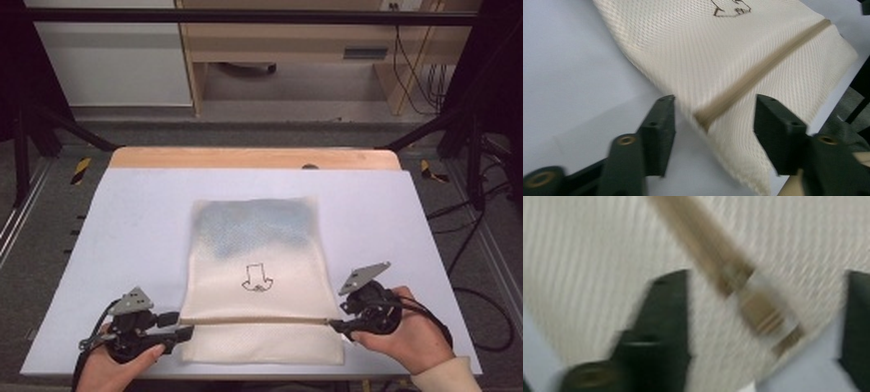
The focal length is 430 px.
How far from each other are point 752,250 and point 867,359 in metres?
0.08

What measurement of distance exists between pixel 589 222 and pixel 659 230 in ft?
0.09

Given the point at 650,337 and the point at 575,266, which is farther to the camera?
the point at 575,266

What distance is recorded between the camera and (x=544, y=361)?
16.3cm

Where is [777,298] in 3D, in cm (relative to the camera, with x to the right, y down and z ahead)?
(3.0, 0.1, 15.6)

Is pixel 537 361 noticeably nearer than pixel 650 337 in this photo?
No

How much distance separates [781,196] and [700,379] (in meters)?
0.07

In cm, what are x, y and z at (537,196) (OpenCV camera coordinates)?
(-6.2, -3.8, 17.2)

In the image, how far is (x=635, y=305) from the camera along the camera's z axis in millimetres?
161

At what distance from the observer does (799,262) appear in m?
0.16

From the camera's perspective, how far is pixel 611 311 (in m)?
0.16

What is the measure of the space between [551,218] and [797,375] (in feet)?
0.36

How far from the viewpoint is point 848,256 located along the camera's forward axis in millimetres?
156

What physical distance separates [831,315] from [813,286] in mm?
13

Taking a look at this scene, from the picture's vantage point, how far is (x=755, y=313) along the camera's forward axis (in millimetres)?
156

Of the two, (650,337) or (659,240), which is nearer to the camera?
(650,337)

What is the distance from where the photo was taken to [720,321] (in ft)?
0.52

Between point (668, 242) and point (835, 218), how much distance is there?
0.06m

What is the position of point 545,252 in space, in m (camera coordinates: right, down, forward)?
(-0.057, -0.016, 0.169)

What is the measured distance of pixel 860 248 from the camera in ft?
0.51

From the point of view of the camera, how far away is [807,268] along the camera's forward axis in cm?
15.6
